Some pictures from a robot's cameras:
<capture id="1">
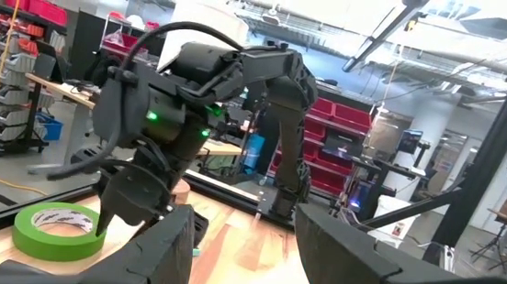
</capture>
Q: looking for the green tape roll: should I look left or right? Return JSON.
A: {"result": "left"}
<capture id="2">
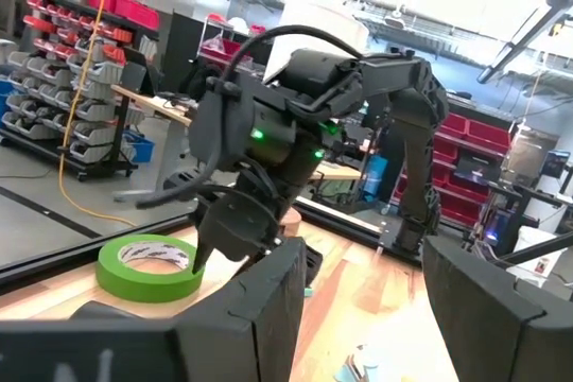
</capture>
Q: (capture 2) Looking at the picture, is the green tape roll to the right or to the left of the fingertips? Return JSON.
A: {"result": "left"}
